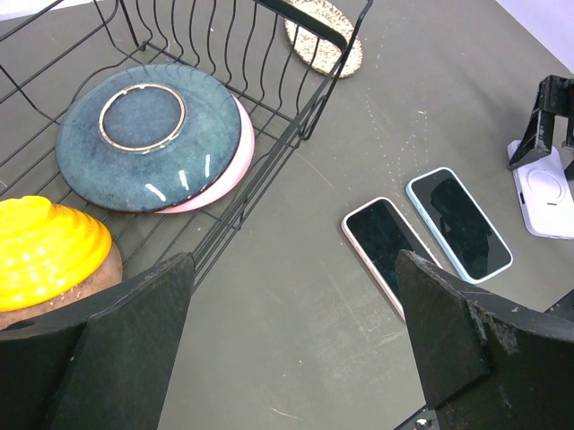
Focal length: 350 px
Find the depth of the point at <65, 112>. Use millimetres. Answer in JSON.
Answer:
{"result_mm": 441}
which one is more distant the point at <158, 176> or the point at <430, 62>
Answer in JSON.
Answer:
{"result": "point at <430, 62>"}
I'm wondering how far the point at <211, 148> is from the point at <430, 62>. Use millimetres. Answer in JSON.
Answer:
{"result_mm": 416}
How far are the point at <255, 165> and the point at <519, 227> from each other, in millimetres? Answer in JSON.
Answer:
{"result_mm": 364}
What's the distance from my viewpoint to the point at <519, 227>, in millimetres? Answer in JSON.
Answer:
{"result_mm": 468}
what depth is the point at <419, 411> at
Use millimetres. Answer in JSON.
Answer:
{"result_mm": 358}
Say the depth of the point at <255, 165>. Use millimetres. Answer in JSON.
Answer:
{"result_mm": 449}
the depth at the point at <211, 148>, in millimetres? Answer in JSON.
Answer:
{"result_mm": 380}
